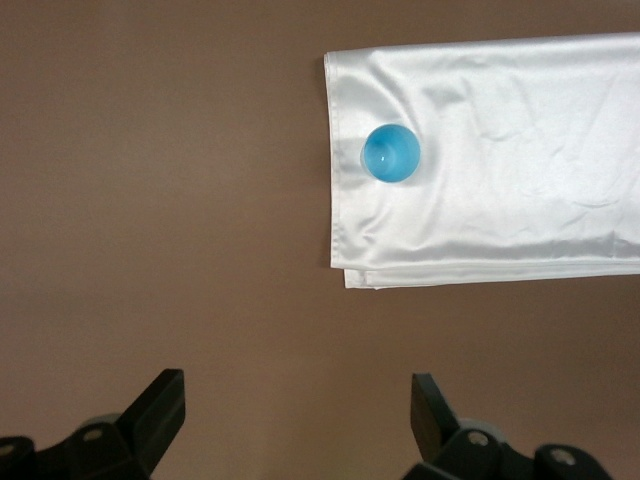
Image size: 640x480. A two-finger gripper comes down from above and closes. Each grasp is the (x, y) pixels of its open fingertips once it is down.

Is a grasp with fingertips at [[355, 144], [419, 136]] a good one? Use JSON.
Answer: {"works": true}

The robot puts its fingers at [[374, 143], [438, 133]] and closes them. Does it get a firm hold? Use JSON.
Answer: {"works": false, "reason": "finger_hits_object"}

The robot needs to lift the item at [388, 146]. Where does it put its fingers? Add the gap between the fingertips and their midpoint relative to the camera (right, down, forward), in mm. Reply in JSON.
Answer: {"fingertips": [[375, 123], [403, 185]], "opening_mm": 90, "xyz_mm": [88, -119, 515]}

